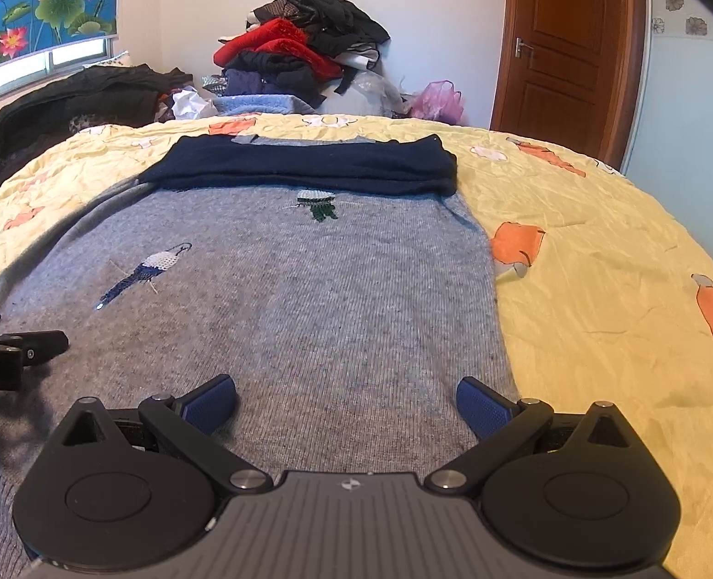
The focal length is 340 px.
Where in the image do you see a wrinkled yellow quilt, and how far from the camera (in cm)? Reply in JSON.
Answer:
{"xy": [606, 250], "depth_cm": 25.6}

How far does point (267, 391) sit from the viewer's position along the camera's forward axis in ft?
0.457

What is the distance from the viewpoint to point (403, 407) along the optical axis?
138 mm

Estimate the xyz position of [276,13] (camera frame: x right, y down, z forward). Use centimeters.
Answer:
(-42.4, -151.4, 137.5)

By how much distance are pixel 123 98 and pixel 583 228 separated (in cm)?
104.3

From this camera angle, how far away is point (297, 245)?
233mm

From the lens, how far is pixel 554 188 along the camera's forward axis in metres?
0.390

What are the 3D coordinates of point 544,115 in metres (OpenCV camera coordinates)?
(1.265, -1.172, 1.818)

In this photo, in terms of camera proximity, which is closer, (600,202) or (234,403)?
(234,403)

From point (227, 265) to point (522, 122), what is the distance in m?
2.337

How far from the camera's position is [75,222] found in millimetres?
248

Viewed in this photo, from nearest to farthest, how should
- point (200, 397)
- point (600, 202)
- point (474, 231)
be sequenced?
point (200, 397)
point (474, 231)
point (600, 202)

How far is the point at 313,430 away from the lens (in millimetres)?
126

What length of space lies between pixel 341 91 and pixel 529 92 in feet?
4.075

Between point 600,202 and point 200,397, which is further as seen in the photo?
point 600,202

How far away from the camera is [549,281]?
21.6cm

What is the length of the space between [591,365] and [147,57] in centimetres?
321.5

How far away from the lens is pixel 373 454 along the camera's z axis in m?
0.120
